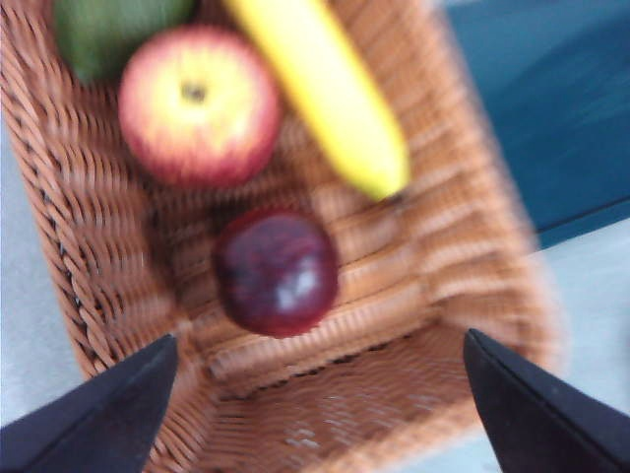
What's the 3D distance the red-yellow apple located at <199, 104> to the banana located at <324, 86>, in mm? Digits only. 62
What's the 3D distance the spot at pixel <592, 443> to the spot at pixel <595, 357>, in mm? Digits only. 228
What's the 3D distance the spot at pixel <555, 236> to the spot at pixel <602, 227>, in mm? Digits only. 33
What's the 3D distance the spot at pixel <587, 406> to the spot at pixel <598, 424>, in mm? Digits only. 6
How far back from the lens is the spot at pixel <598, 424>, in mm? Digits only. 76
Checking: how far is the spot at pixel <602, 227> from my camera right now, in mm? Digits only. 273
Find the distance between the banana located at <324, 86> and the camera. (in mm) Digits only. 211
